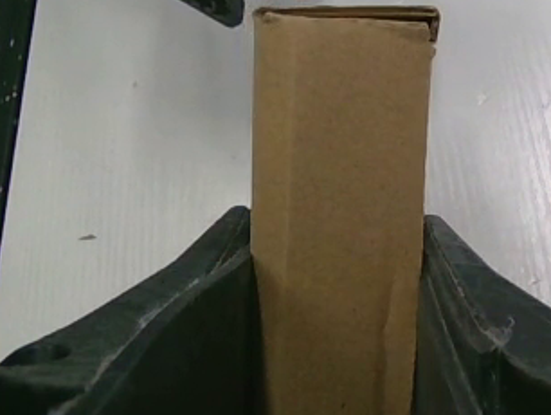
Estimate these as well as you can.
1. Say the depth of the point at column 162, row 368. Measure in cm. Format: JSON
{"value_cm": 7.5}
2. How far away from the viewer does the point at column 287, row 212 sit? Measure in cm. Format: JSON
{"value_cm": 11.2}
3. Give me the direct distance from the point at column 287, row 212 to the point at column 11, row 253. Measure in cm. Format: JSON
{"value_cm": 29.2}
